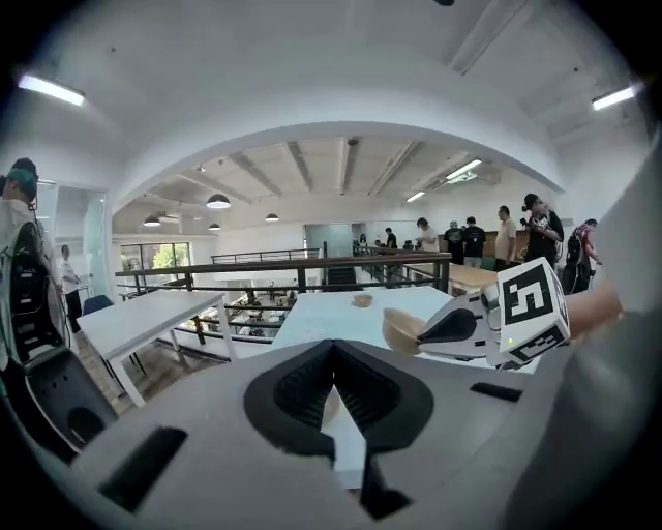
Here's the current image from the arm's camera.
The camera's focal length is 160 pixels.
Prompt: From where this photo was taken, how far away is the point at x=396, y=346, in m?
Response: From the look of it, the point at x=396, y=346 is 0.24 m from the camera.

Prompt: please estimate depth for the point at x=212, y=199
Give it in m.
Response: The estimated depth of the point at x=212, y=199 from the camera is 2.73 m.

Prompt: depth of the point at x=210, y=248
Give it in m.
Response: The point at x=210, y=248 has a depth from the camera of 6.57 m.

Prompt: Need the camera-distance difference: the point at x=397, y=218 minus the point at x=262, y=150. Give it in m.
Response: The front-to-back separation from the point at x=262, y=150 back to the point at x=397, y=218 is 2.47 m.

